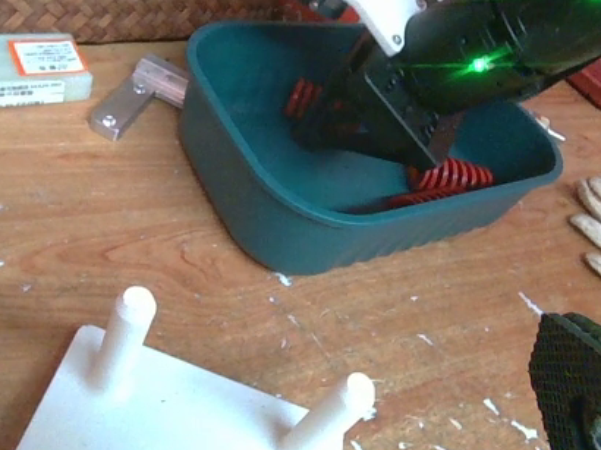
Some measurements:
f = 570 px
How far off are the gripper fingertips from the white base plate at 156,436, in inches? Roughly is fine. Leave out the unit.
6
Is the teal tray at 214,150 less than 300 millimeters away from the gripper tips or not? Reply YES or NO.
YES
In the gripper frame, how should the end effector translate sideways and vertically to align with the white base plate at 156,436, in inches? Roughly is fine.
left: 2 and down: 5
